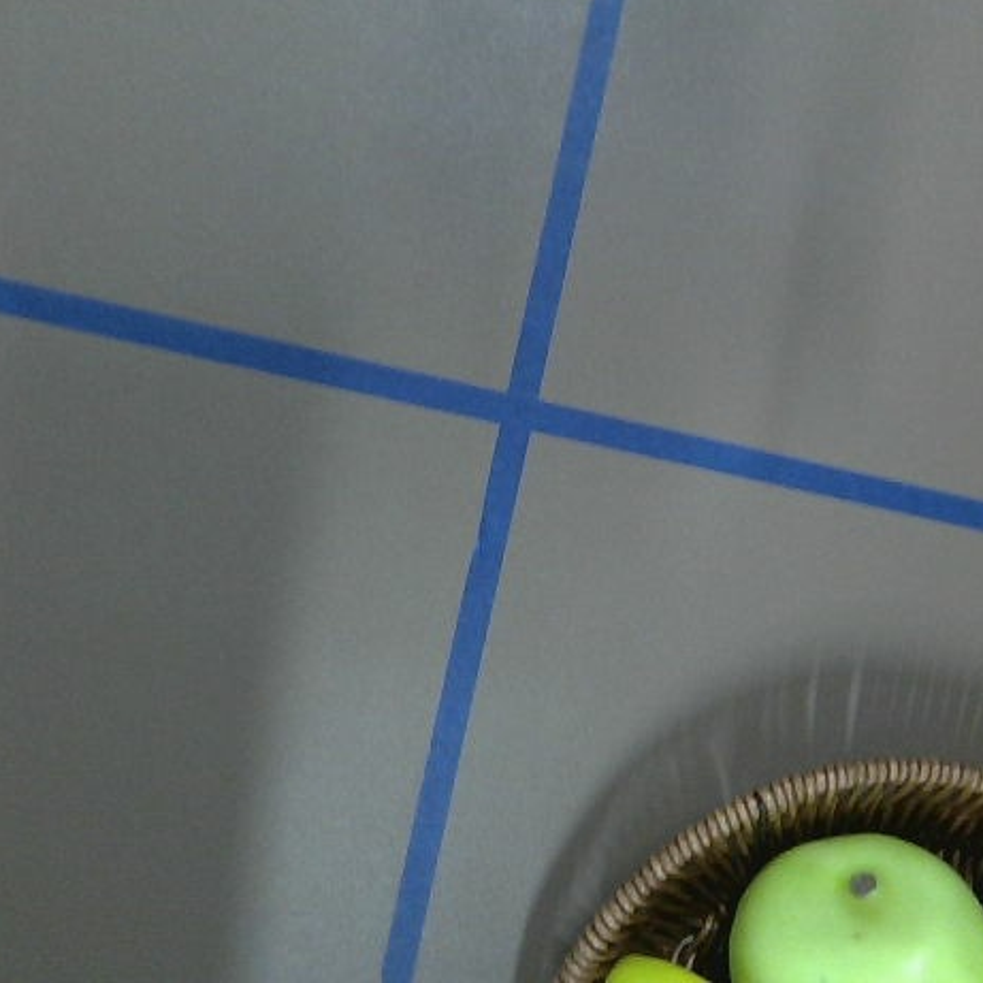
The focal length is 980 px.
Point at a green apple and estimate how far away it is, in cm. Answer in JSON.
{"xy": [853, 907], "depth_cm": 26.9}
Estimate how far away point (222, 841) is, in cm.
30.2
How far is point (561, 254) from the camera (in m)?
0.310
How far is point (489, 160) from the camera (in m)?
0.305
